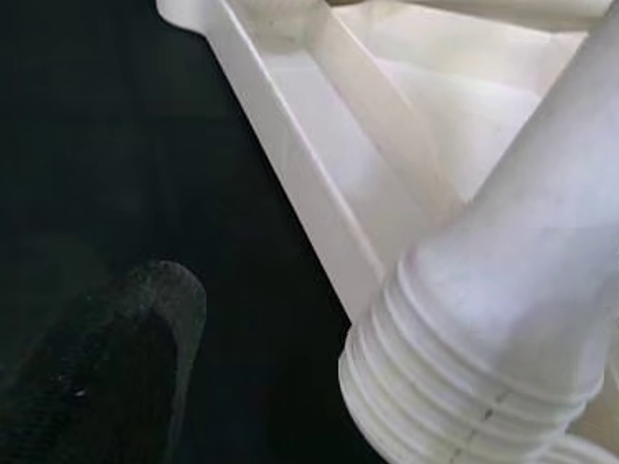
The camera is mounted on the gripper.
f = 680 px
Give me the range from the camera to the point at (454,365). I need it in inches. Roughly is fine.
5 in
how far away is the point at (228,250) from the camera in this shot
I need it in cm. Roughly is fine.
24 cm
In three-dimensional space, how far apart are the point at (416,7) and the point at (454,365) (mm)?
248 mm
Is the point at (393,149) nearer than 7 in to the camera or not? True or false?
False
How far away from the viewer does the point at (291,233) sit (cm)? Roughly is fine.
25 cm
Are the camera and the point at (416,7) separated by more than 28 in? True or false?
False
